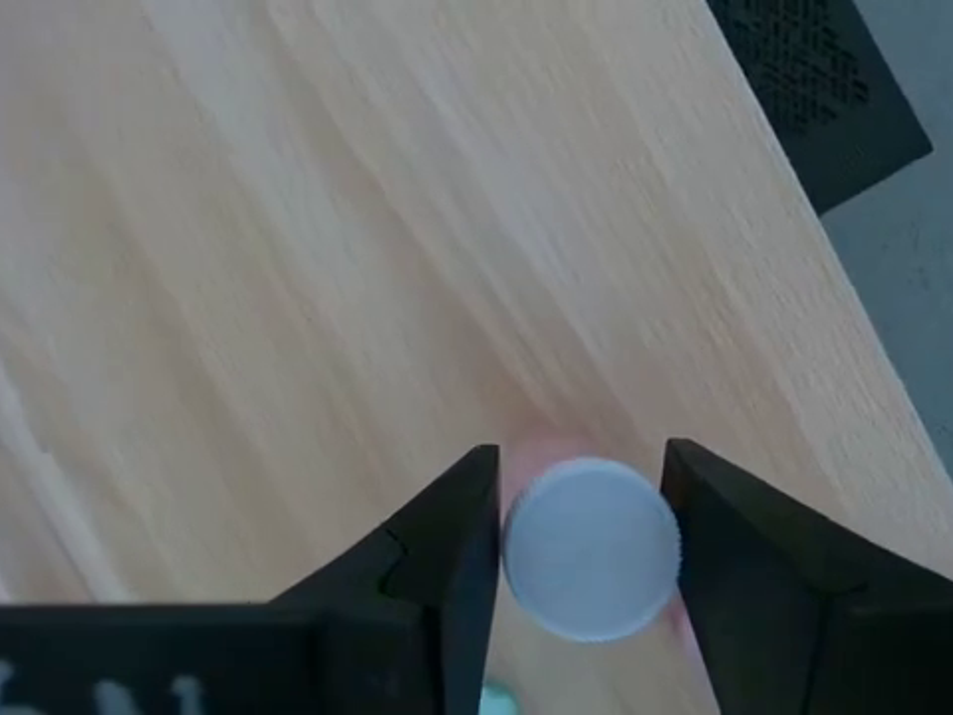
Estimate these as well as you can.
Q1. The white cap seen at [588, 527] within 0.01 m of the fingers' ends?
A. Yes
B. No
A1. B

